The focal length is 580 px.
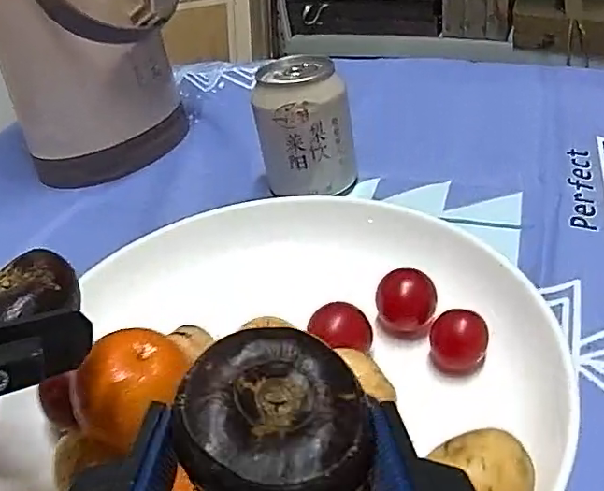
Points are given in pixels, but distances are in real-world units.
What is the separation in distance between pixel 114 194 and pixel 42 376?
1.113ft

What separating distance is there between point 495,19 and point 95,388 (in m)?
1.29

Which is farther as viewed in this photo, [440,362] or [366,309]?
[366,309]

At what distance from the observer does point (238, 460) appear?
0.326 feet

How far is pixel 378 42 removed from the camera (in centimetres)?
134.4

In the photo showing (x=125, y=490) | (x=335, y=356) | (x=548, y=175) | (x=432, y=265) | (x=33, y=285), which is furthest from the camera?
(x=548, y=175)

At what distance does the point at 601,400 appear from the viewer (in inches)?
9.19

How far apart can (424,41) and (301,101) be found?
3.522ft

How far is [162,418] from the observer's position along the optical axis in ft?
0.36

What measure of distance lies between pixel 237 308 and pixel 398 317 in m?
0.09

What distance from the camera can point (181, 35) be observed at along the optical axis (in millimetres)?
1374

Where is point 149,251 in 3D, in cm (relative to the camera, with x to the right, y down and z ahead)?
(-8.7, 0.3, 31.9)

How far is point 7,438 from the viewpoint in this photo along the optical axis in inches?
8.67

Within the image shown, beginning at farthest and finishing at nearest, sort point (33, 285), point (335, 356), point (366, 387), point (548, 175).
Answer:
point (548, 175), point (366, 387), point (33, 285), point (335, 356)

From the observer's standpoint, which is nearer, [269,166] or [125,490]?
[125,490]

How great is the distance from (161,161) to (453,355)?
0.34 m

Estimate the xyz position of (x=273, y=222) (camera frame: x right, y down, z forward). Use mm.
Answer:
(-16, -14, 331)

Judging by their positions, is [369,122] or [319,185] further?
[369,122]

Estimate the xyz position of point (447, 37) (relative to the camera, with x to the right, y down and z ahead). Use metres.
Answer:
(0.351, -0.498, 1.285)

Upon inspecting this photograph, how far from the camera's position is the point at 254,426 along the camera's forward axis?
10.5 centimetres

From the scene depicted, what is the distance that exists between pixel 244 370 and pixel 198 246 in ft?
0.72

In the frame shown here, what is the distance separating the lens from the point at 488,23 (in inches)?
48.32

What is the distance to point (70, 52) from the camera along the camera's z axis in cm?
41.5
